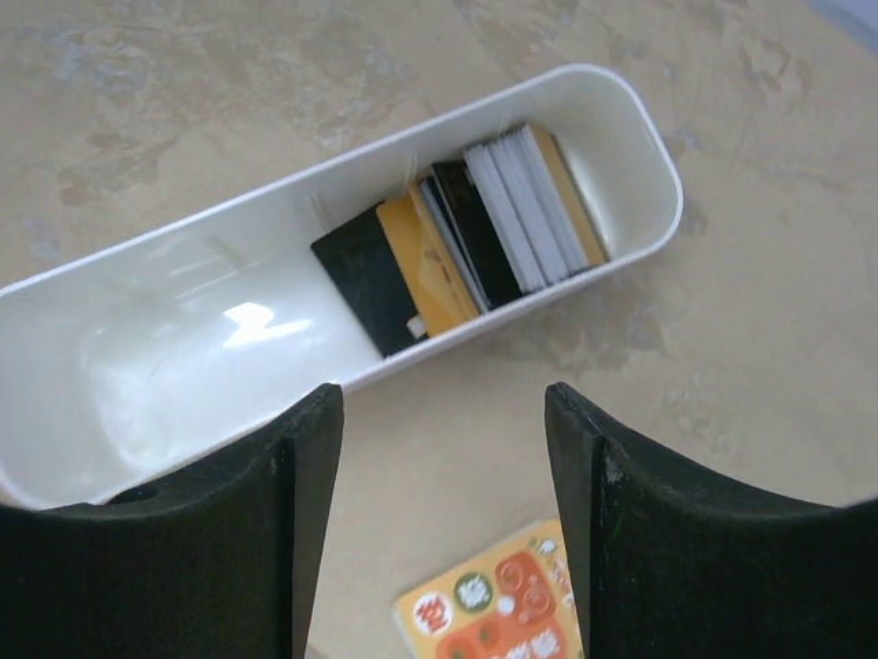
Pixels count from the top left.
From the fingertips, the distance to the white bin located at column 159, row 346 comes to 0.232 m.
